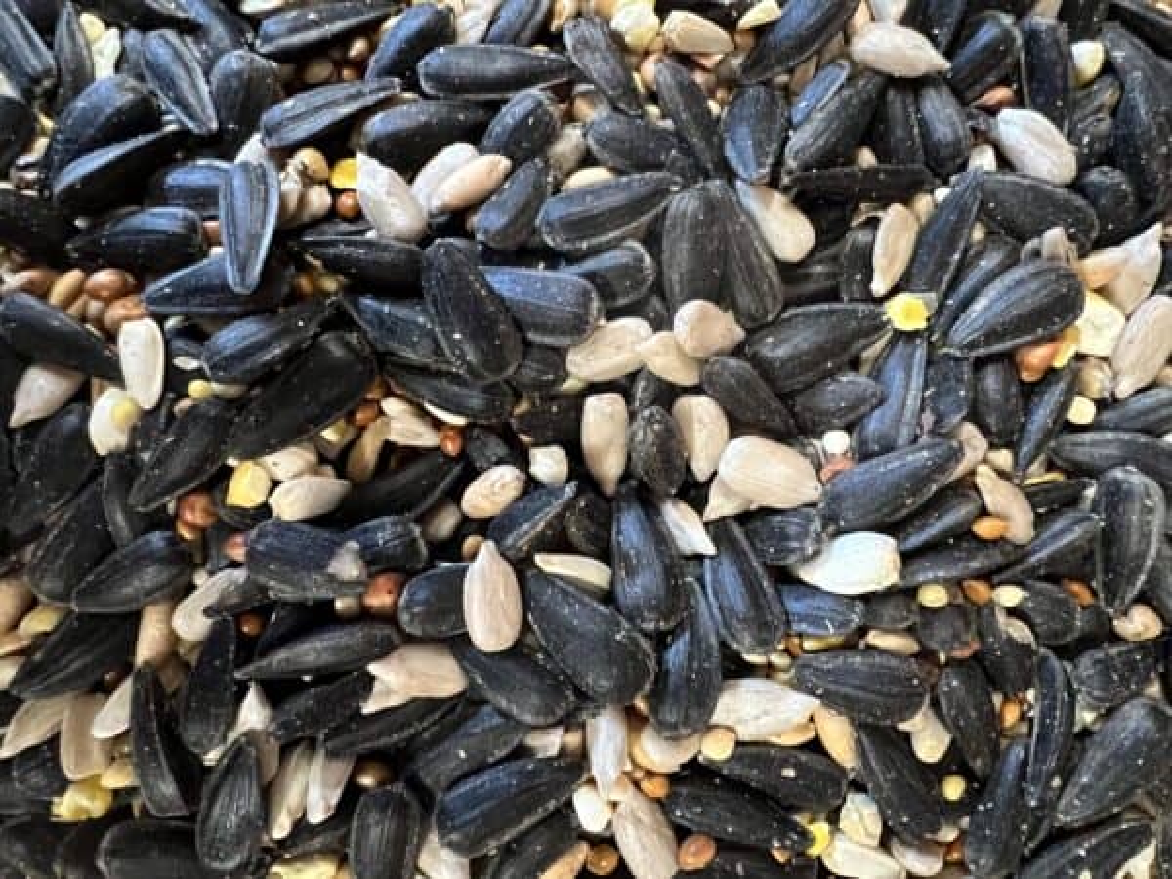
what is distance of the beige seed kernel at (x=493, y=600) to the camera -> I'd say 13.6 cm.
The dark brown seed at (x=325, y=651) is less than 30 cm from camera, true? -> Yes.
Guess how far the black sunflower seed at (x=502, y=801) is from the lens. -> Roughly 13.9 cm from the viewpoint.
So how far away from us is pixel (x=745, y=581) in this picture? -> Its depth is about 13.7 cm.
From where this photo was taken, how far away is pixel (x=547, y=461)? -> Its depth is about 13.7 cm.
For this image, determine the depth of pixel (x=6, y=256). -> It's about 14.3 cm away.
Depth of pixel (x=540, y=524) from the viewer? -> About 13.5 cm.
